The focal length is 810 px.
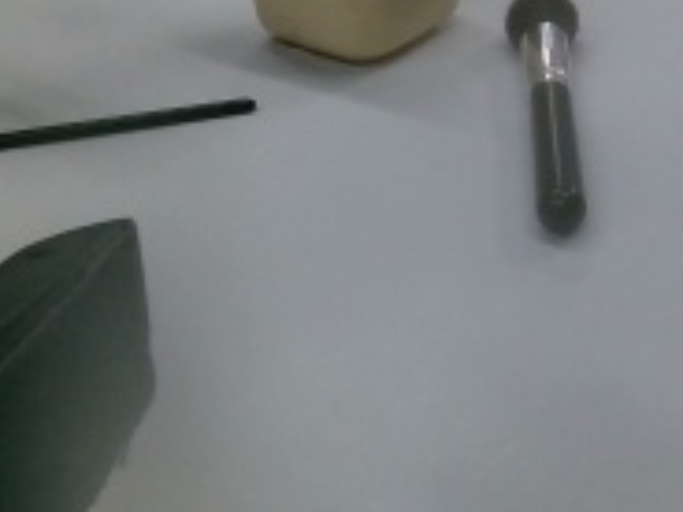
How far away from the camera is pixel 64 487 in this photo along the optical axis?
0.079m

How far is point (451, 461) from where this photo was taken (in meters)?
0.197

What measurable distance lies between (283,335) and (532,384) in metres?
0.072

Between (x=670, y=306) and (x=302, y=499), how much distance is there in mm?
115

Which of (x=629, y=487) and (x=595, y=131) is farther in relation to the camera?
(x=595, y=131)

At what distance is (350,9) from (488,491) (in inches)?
9.02

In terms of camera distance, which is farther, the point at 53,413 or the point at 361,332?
the point at 361,332

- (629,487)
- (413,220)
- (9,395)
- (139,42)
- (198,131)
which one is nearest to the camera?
(9,395)

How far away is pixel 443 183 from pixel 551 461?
12.2 cm

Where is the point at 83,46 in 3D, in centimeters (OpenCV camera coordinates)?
(-12.7, -10.6, 42.0)

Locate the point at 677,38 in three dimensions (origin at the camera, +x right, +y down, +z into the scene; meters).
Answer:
(0.160, -0.103, 0.359)

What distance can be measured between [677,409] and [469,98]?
0.176 metres

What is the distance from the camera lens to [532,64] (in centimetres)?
32.2

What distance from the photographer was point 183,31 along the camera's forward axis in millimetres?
422

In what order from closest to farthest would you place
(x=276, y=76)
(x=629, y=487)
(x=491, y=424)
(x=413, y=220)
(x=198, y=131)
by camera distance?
1. (x=629, y=487)
2. (x=491, y=424)
3. (x=413, y=220)
4. (x=198, y=131)
5. (x=276, y=76)

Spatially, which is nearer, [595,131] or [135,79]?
[595,131]

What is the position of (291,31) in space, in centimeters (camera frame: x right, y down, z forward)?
(-2.2, -10.6, 38.0)

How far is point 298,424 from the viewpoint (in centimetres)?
21.3

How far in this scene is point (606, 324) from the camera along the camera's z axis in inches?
8.76

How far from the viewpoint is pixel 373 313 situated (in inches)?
9.45

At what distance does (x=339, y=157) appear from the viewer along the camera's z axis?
311 millimetres

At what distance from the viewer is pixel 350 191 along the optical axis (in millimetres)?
292

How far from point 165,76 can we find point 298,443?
0.230 meters
